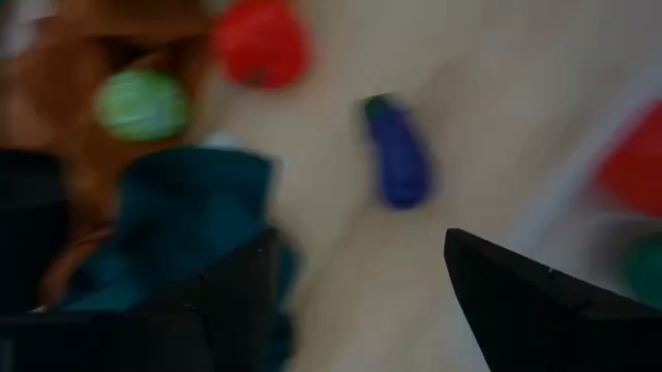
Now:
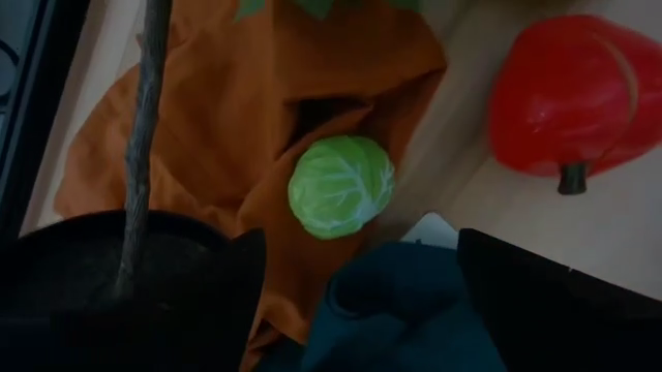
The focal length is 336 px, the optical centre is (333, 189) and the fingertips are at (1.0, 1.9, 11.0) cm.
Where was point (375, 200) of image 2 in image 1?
[155, 109]
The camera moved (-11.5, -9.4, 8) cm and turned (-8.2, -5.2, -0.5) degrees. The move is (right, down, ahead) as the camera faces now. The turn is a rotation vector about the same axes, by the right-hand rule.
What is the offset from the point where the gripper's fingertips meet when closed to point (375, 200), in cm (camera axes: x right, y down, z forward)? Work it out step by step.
Same point in image 1: (155, 109)
Lens distortion: small
Corrected for the turn = (155, 109) rotated by (8.2, 5.2, 0.5) degrees = (186, 59)
Disparity in x = 186 - 375 = -189 px
Pixels from centre = 186 - 333 = -147 px
Depth = (focal length * move right - pixels from centre * move ahead) / disparity = (336 * (-11.5) - (-147) * 8) / (-189) = (-3864 - (-1176)) / (-189) = -2688 / (-189) = 14.2 cm
Right of the camera = (x - centre x) * depth / focal length = (375 - 333) * 14.2 / 336 = 1.8 cm
Down from the camera = (y - centre y) * depth / focal length = (200 - 189) * 14.2 / 336 = 0.5 cm
From the fingertips = (right, down, depth) - fingertips = (1.8, 0.5, 14.2) - (1.0, 1.9, 11.0) = (0.8, -1.4, 3.2) cm
Between the fingers? no
